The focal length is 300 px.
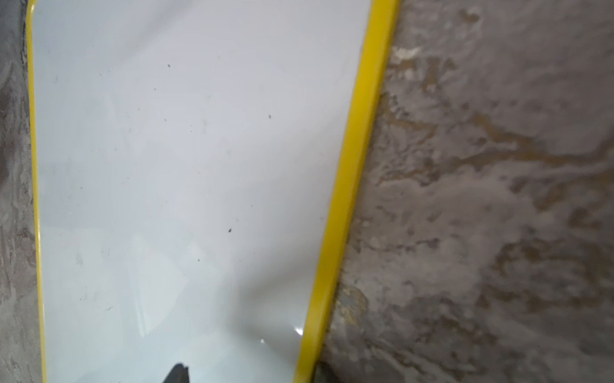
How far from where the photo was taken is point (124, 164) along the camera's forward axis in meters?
0.129

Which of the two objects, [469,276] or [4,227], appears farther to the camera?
[4,227]

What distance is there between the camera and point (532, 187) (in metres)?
0.073

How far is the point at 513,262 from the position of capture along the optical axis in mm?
75

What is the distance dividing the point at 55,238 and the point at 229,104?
0.566 feet

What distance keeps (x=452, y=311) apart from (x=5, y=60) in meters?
0.308

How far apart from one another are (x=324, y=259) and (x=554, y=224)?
0.170 feet

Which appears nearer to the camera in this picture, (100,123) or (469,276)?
(469,276)

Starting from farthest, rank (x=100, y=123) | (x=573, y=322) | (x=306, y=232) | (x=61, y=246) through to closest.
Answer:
(x=61, y=246) → (x=100, y=123) → (x=306, y=232) → (x=573, y=322)

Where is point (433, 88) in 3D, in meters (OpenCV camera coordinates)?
(0.029, -0.023, 0.079)

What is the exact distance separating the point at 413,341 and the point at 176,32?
12.5cm

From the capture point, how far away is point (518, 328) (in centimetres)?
7.5

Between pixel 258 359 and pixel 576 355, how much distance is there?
0.087 m

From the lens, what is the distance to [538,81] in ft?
0.234

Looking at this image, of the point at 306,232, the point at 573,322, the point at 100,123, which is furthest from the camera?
the point at 100,123

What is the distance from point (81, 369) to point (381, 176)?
227 mm

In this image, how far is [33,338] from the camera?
21.4 centimetres

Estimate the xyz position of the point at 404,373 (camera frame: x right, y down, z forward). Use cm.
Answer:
(2.7, 4.8, 8.6)

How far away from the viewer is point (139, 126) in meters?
0.123

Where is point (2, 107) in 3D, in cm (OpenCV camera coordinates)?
(-24.5, -6.5, 20.3)

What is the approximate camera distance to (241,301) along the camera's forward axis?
109mm

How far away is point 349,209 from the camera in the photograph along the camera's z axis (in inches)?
3.48

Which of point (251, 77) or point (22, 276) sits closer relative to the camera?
point (251, 77)
